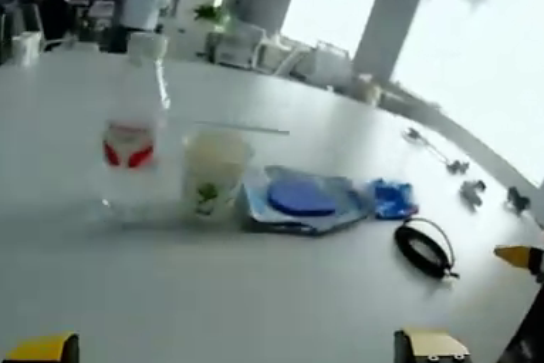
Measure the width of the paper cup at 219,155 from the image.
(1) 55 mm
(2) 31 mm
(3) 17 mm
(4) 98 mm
1

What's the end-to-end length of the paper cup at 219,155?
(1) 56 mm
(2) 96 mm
2

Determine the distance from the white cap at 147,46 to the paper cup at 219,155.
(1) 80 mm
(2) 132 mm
2

